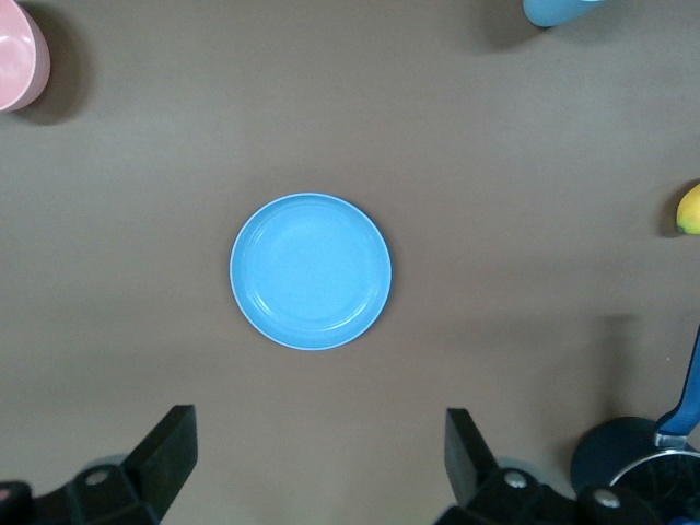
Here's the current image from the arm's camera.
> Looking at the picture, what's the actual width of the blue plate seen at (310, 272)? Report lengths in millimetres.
203
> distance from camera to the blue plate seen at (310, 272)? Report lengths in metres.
0.544
